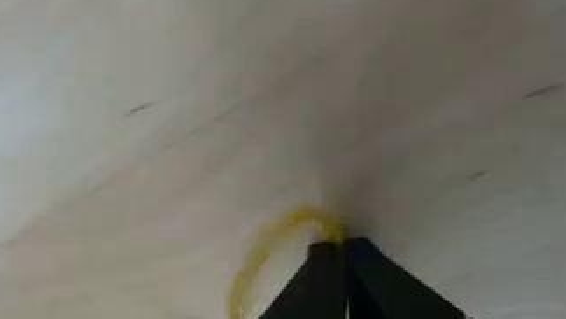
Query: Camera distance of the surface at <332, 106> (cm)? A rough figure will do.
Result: 8 cm
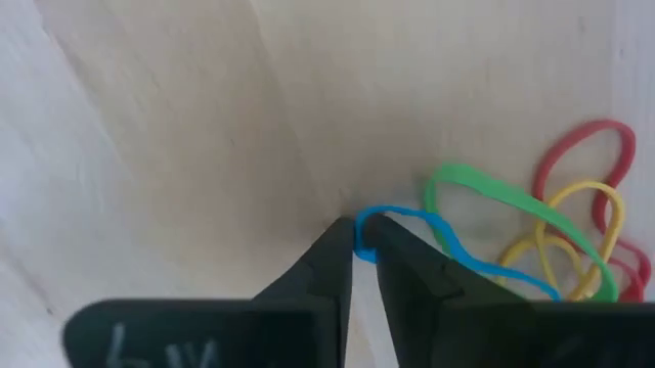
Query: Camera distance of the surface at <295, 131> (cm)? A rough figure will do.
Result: 9 cm
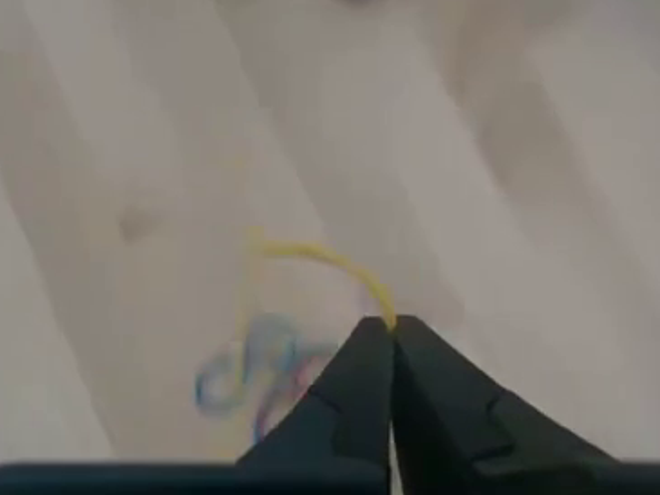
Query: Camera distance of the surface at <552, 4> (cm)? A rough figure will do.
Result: 33 cm
